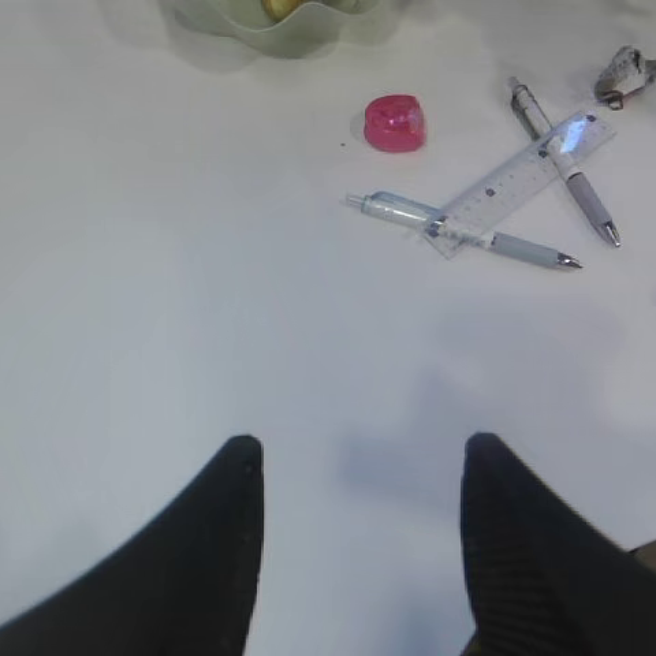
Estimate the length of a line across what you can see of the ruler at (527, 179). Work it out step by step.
Real size ≈ 2.9 cm
Edges: (512, 158), (537, 192)
Size in pixels = √((537 - 512)² + (192 - 158)²) = 42 px
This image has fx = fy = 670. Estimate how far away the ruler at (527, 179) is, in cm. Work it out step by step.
Distance = focal length × real size / size in pixels = 670 × 2.9 / 42 = 46.3 cm
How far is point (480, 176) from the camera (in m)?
0.445
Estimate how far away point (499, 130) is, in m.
0.465
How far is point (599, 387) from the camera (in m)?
0.377
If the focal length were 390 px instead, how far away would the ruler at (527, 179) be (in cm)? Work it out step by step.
Distance = focal length × real size / size in pixels = 390 × 2.9 / 42 = 26.9 cm
